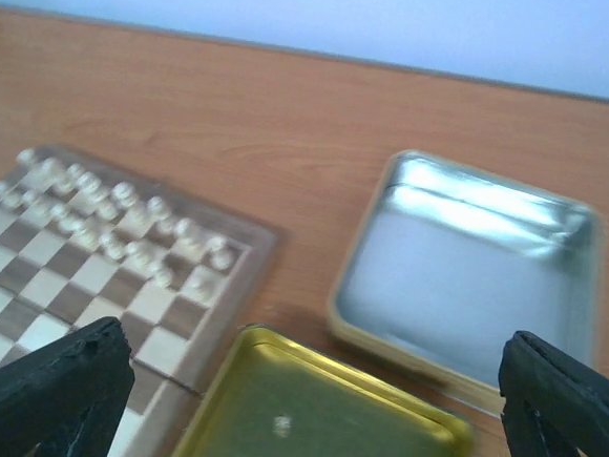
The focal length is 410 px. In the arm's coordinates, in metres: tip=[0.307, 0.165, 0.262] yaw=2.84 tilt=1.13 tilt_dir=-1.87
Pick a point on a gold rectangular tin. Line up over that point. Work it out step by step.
Gold rectangular tin: pixel (284, 399)
Spot straight below the gripper: (321, 456)
Error right in the picture ~ -0.029 m
Error up in the picture ~ 0.037 m
Picture right, in the arm's axes = (cos(yaw), sin(yaw)) = (cos(2.84), sin(2.84)) = (-0.955, 0.297)
Picture up, in the arm's axes = (-sin(yaw), cos(yaw)) = (-0.297, -0.955)
Move = error right * picture right + error up * picture up = -0.029 * (-0.955, 0.297) + 0.037 * (-0.297, -0.955) = (0.017, -0.044) m
Goal = tip + move = (0.307, 0.165) + (0.017, -0.044) = (0.324, 0.121) m
Length of the move = sqrt(0.017**2 + (-0.044)**2) = 0.047 m
Lined up to begin with (within 0.02 m)? 0.047 >= 0.02, so no
